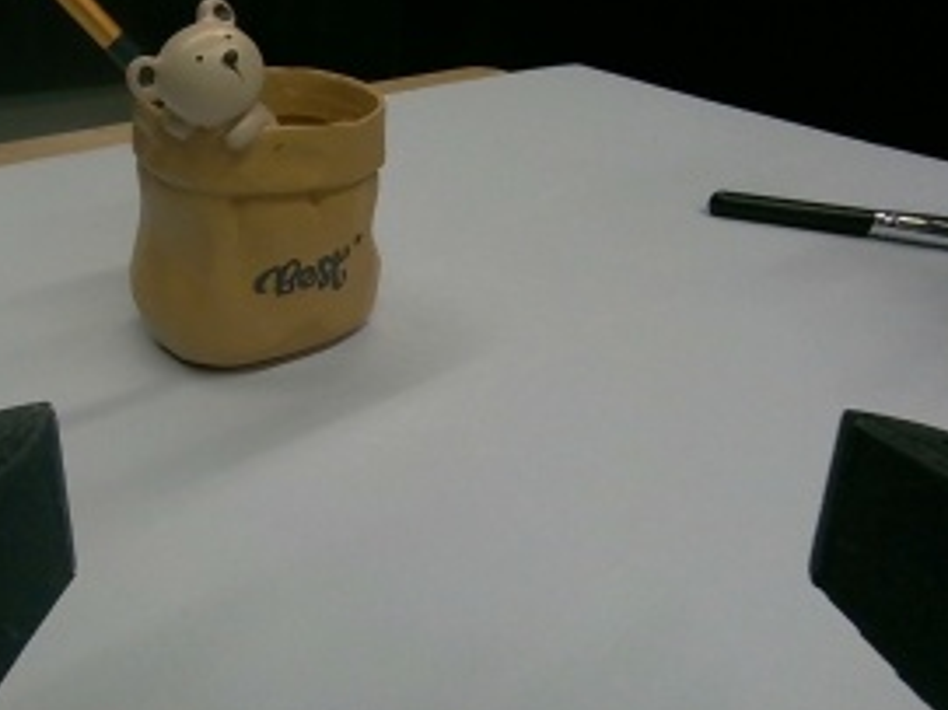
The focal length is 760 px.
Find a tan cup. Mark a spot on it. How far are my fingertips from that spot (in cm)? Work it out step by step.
Where the fingertips would meet: pixel (429, 446), depth ≈ 11.4 cm
Tan cup: pixel (253, 250), depth ≈ 22.3 cm
Forward = object depth - fingertip depth = 22.3 - 11.4 = 10.9 cm
Right of the fingertips ≈ -4.2 cm
Down from the fingertips ≈ -5.0 cm
Straight-line distance = √(forward² + right² + down²) = √(10.9² + (-4.2)² + (-5.0)²) = 12.7 cm
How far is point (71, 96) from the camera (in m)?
1.642
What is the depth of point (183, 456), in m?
0.213
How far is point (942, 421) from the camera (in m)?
0.250
